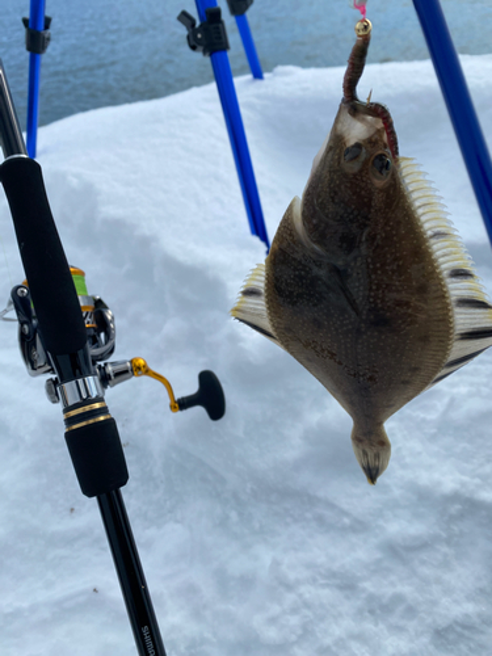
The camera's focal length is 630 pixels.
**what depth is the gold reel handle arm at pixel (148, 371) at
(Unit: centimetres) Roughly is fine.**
~46cm.

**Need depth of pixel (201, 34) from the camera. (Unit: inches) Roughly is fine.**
~23in.

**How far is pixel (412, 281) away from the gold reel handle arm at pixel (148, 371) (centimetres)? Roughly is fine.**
~23cm.

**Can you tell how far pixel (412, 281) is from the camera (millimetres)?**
~290mm.

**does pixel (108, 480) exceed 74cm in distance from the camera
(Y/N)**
N.

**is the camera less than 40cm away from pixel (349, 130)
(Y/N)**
Y.

